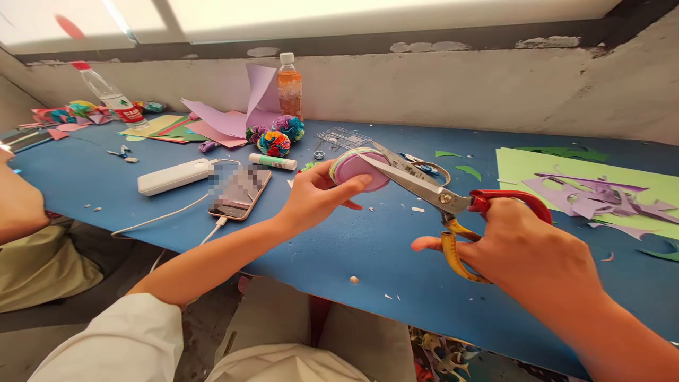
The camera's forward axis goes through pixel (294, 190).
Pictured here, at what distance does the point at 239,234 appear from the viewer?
0.635 ft

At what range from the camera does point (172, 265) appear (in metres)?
0.200

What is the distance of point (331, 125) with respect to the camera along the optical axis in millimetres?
536

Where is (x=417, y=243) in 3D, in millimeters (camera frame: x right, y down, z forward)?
(127, 73, 173)

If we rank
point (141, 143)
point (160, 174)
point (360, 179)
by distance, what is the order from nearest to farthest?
point (360, 179) → point (160, 174) → point (141, 143)

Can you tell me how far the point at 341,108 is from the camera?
1.789 feet

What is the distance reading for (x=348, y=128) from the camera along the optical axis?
1.676 ft

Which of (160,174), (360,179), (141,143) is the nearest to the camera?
(360,179)

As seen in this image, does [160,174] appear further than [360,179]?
Yes

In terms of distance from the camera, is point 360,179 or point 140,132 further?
point 140,132

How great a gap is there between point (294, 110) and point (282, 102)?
42 millimetres

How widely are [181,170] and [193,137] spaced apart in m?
0.237

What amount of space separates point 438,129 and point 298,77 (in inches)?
17.31

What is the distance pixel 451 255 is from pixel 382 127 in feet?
1.613

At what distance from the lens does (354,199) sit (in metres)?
0.319

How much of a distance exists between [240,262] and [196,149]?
44.3 centimetres

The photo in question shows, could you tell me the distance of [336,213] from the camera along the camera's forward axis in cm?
29.9

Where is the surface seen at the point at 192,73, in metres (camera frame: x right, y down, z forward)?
(-0.387, -0.589, 0.646)

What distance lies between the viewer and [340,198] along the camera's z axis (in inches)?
5.89

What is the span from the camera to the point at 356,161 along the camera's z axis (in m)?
0.148

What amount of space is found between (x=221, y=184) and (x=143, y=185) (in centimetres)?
15.4

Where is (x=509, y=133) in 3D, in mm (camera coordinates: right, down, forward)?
(618, -212, 481)
